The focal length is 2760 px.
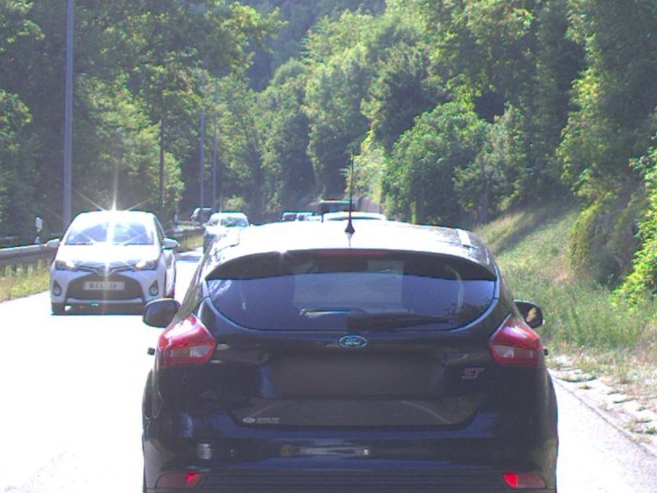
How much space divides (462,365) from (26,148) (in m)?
67.1

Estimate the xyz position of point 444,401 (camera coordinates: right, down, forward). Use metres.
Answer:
(0.46, 0.62, 11.05)

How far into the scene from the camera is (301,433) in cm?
1106

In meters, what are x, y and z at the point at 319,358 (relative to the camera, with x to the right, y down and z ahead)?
(-0.04, 0.45, 11.07)

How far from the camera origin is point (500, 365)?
11.1m

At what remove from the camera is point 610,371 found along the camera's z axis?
26.0m

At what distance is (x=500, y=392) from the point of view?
11.1 meters

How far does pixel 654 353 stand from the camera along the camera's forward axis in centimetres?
2801

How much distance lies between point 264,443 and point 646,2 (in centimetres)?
3962

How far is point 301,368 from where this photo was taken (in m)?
11.1

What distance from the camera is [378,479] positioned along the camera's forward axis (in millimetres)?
10918

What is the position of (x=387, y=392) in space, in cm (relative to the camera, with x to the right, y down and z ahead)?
(24, 58, 1111)

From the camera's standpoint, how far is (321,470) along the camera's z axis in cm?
1096

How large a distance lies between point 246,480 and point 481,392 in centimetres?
101

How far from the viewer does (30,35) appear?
76435mm
